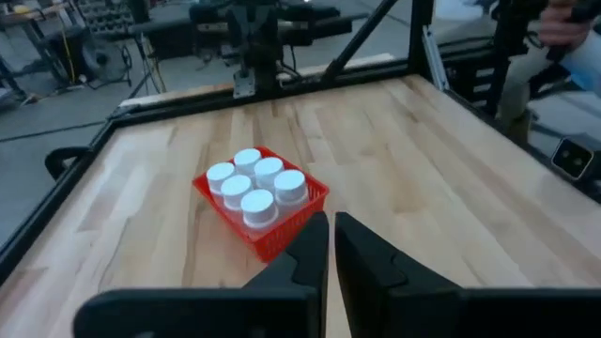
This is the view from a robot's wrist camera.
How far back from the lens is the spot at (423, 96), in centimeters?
Maybe 63.3cm.

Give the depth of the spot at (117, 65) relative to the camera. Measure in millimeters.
Roughly 3522mm from the viewpoint.

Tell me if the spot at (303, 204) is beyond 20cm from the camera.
Yes

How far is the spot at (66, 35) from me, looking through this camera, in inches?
It's 129.3in away.

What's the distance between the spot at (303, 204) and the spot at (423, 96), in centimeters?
roughly 42.6cm

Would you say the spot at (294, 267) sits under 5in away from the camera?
Yes

